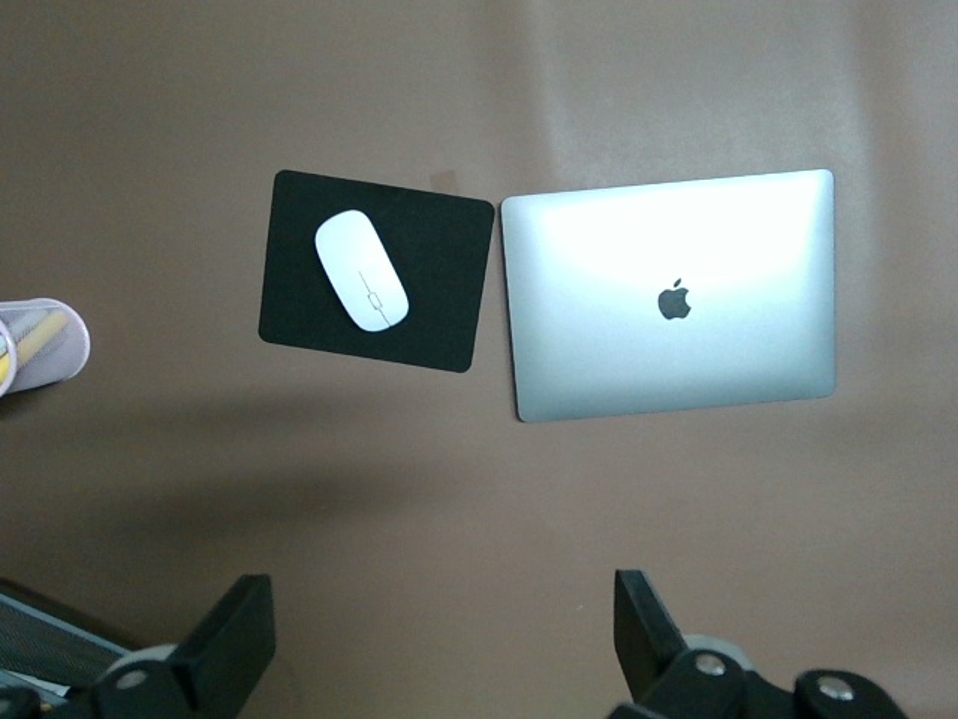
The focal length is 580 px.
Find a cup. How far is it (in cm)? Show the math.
Pixel: (45, 337)
Opposite edges: (44, 298), (44, 384)
Span in the image = 384 - 298 = 86 px
Actual span ≈ 8.2 cm
Depth = focal length × actual span / span in the image = 580 × 8.2 / 86 = 55.3 cm
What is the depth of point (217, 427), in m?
0.566
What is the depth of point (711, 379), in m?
0.548
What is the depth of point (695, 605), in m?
0.587
